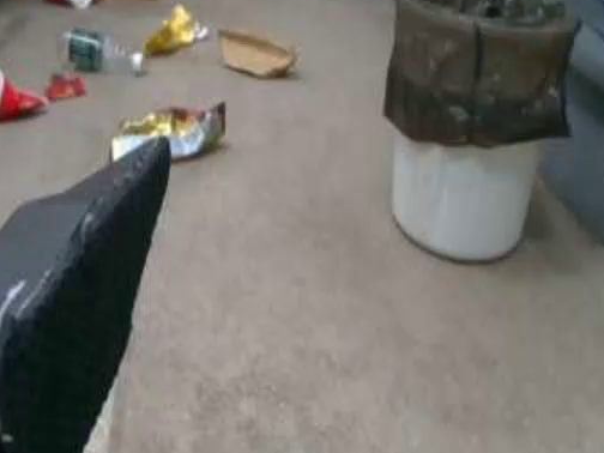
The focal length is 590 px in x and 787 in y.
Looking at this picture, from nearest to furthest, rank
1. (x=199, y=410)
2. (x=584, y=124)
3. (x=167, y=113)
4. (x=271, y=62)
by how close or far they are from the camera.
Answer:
(x=199, y=410), (x=584, y=124), (x=167, y=113), (x=271, y=62)

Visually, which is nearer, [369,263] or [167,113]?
[369,263]

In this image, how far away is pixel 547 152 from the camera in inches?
39.11

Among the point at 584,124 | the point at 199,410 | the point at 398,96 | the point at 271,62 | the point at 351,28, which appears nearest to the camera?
the point at 199,410

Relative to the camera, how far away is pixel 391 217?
0.88m

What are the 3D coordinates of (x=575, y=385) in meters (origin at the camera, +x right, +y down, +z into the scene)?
(0.299, 0.129, 0.632)

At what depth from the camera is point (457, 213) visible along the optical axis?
30.03 inches

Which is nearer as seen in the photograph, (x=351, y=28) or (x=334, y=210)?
(x=334, y=210)

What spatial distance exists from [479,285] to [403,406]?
0.728ft

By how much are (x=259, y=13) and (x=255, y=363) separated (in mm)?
1178

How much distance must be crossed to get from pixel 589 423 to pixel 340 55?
99.1 cm

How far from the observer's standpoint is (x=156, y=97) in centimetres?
113.4

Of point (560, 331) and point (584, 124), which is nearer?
point (560, 331)

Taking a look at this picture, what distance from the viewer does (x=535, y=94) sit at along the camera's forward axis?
0.70m

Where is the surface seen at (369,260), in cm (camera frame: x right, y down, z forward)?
(9.2, 3.3, 78.5)

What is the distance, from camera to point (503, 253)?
2.631 feet

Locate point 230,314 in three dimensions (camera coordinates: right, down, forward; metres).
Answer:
(-0.078, 0.073, 0.684)

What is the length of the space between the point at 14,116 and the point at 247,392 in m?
0.66

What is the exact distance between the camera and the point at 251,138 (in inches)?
40.93

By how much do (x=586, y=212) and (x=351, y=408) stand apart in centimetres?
52.2

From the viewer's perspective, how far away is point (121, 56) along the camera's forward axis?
1210mm

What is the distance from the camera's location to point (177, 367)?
0.61 metres
